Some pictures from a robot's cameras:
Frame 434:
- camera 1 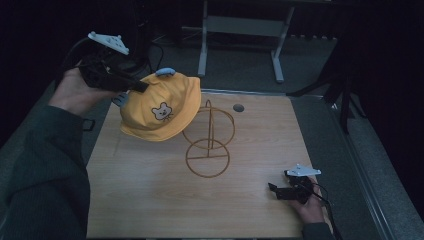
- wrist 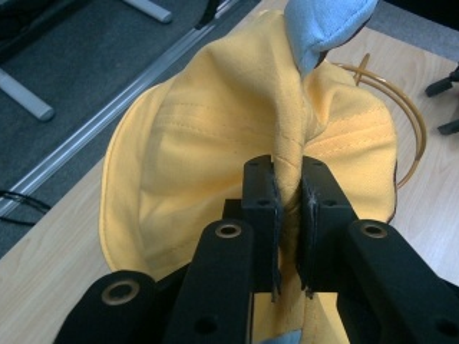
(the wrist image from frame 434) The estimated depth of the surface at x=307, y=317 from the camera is four inches.
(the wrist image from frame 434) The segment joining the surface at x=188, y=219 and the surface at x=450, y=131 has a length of twenty inches.
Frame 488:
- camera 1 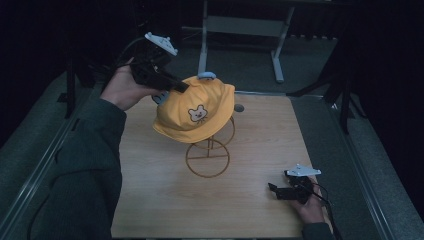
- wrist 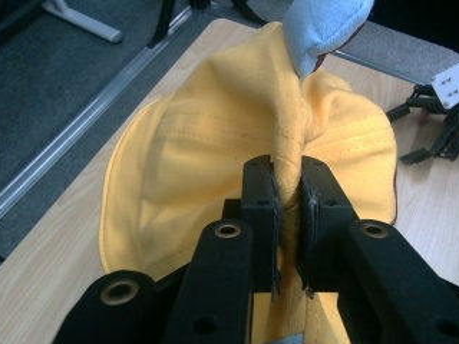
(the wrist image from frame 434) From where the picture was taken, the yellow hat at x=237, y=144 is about six inches away.
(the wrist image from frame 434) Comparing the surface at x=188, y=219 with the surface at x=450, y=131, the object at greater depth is the surface at x=450, y=131.
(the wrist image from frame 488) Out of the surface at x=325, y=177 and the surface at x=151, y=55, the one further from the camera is the surface at x=151, y=55.
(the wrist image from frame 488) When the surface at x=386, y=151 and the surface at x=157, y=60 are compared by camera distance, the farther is the surface at x=157, y=60.
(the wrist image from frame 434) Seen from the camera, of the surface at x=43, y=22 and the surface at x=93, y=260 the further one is the surface at x=43, y=22.
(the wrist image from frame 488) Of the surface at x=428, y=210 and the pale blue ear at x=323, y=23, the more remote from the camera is the surface at x=428, y=210.
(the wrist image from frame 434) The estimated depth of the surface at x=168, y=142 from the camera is six inches.
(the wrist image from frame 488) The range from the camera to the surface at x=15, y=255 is eighteen inches.
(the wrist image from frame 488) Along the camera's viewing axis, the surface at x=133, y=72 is fifty-six inches out.
